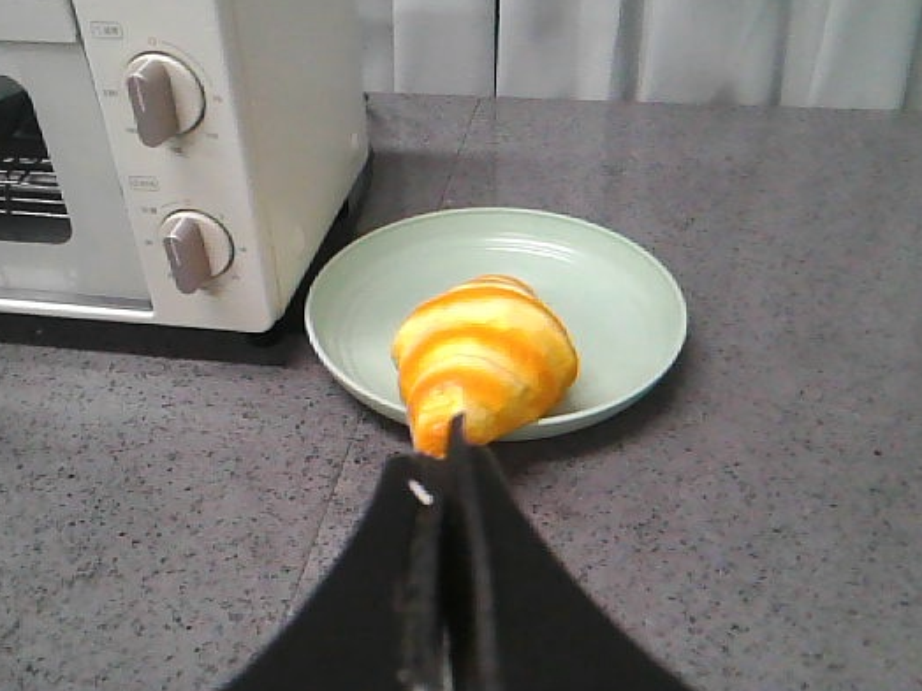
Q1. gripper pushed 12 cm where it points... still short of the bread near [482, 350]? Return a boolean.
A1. True

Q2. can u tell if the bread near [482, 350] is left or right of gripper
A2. Right.

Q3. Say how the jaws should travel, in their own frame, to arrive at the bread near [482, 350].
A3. Right 2.0 cm, down 8.1 cm, forward 22.6 cm.

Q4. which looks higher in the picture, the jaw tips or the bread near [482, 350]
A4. The bread near [482, 350].

